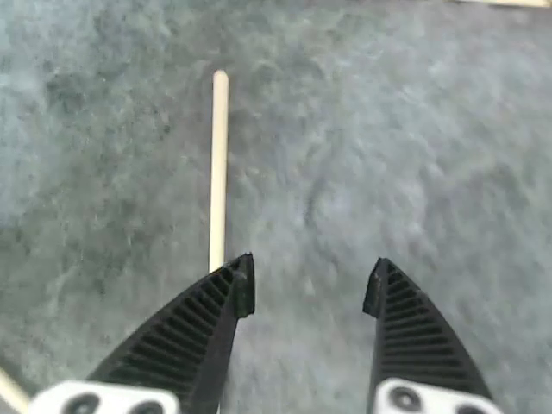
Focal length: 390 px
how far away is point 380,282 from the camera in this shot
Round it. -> 12 centimetres
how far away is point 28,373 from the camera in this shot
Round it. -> 16 centimetres
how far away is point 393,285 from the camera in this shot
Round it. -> 12 centimetres
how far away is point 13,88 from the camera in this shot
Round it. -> 15 centimetres
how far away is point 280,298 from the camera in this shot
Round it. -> 16 centimetres
